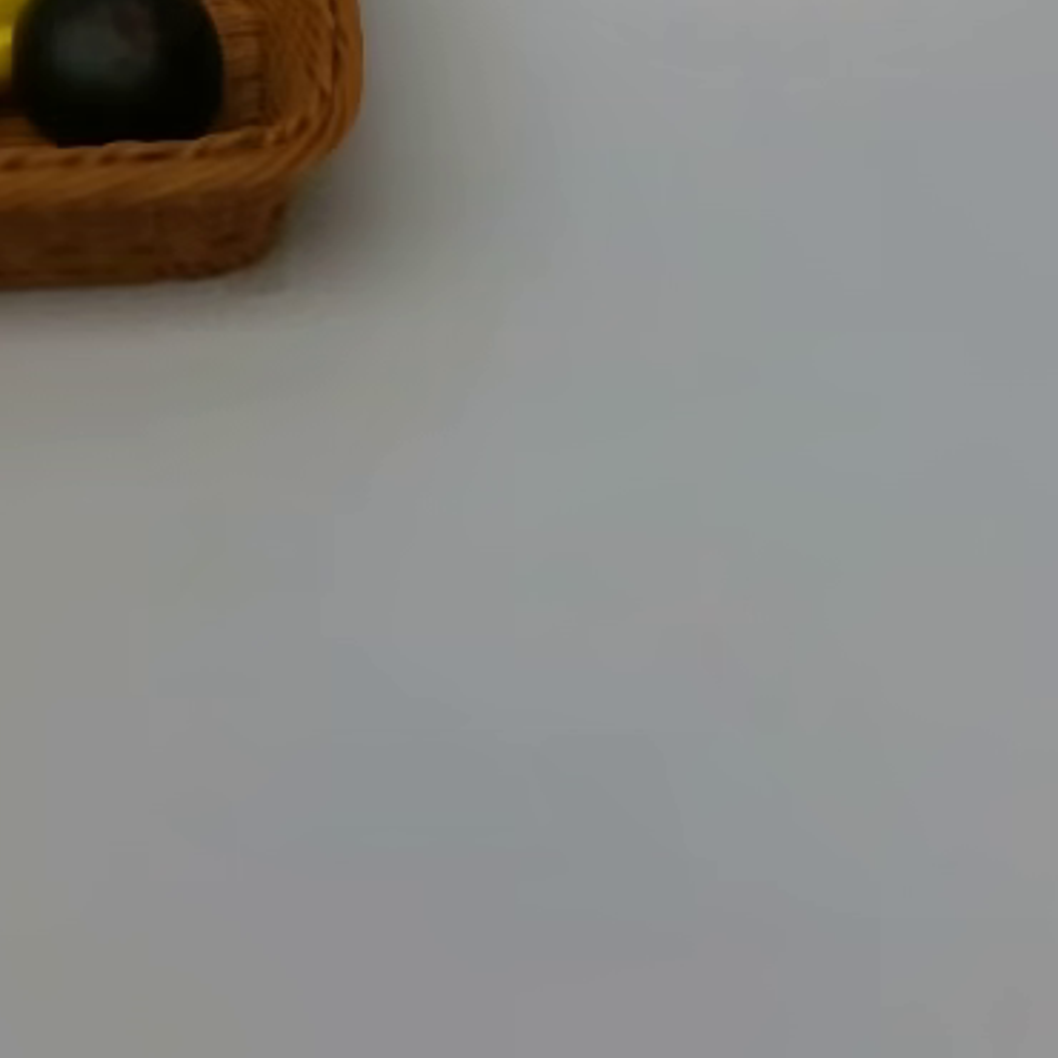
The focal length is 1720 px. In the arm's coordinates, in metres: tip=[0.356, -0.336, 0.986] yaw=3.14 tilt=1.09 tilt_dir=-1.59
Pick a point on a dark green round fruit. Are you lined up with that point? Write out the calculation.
Dark green round fruit: at (118, 47)
Where the gripper would land if lowered vertically: below the image
Gap right in the image ≈ -0.112 m
Gap up in the image ≈ 0.375 m
Image right, in the arm's axes = (cos(yaw), sin(yaw)) = (cos(3.14), sin(3.14)) = (-1.000, 0.002)
Image up, in the arm's axes = (-sin(yaw), cos(yaw)) = (-0.002, -1.000)
Move = gap right · image right + gap up · image up = -0.112 · (-1.000, 0.002) + 0.375 · (-0.002, -1.000) = (0.111, -0.375) m
Target = tip + move = (0.356, -0.336) + (0.111, -0.375) = (0.467, -0.711) m
Distance to move = √(0.111² + (-0.375)²) = 0.391 m
Lined up (within 0.02 m)? 0.391 ≥ 0.02, so no
